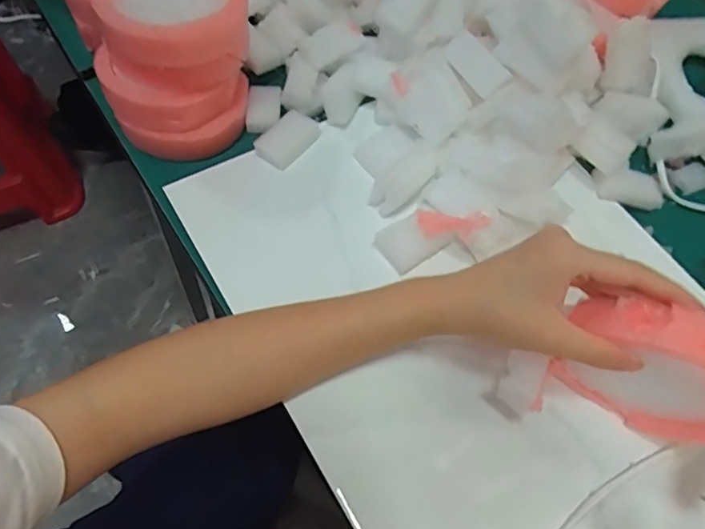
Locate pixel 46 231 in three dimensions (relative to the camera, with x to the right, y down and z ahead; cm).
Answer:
(-70.0, -7.5, 121.5)

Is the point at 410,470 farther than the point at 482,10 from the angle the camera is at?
No

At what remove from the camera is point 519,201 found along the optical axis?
0.38 metres

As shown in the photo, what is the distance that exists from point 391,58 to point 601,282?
0.819ft

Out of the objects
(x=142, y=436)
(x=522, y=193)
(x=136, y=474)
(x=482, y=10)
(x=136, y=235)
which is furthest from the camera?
(x=136, y=235)

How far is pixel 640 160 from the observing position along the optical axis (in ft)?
1.49

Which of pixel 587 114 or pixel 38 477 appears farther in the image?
pixel 587 114

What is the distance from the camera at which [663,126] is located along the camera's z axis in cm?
44.6

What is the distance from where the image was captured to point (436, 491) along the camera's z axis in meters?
0.32

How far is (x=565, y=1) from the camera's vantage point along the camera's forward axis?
37.7 cm

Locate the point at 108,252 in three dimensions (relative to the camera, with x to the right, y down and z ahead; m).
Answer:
(-0.557, -0.027, 1.214)

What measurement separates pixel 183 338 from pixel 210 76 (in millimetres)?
182

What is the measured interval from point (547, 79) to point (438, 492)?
0.29 meters

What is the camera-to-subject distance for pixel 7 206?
1.11 metres

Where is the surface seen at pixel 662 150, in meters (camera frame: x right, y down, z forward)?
(0.248, -0.091, 0.443)

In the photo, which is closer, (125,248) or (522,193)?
(522,193)

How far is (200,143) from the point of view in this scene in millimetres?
410

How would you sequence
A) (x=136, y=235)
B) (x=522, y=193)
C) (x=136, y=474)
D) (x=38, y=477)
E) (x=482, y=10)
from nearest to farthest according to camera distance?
(x=38, y=477), (x=522, y=193), (x=482, y=10), (x=136, y=474), (x=136, y=235)

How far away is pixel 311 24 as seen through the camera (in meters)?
0.44

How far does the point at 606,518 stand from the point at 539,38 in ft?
1.03

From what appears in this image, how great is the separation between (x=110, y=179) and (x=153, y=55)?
107.4 centimetres

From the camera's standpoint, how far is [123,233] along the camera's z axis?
1.20m

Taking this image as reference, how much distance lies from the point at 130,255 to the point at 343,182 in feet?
3.13
